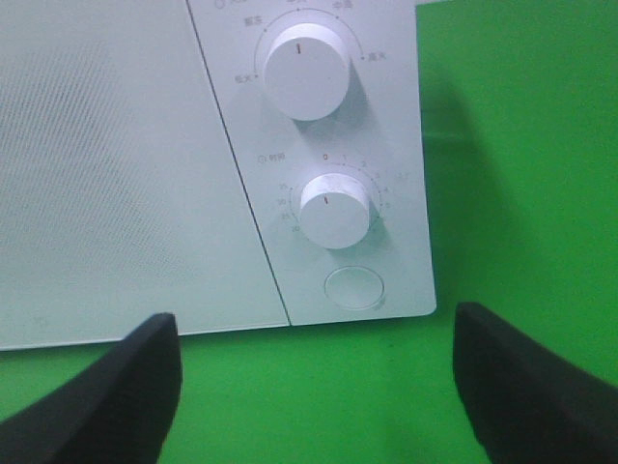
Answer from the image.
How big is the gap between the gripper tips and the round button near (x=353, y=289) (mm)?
171 mm
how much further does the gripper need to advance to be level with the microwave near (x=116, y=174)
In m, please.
0.141 m
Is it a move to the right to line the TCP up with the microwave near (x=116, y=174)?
No
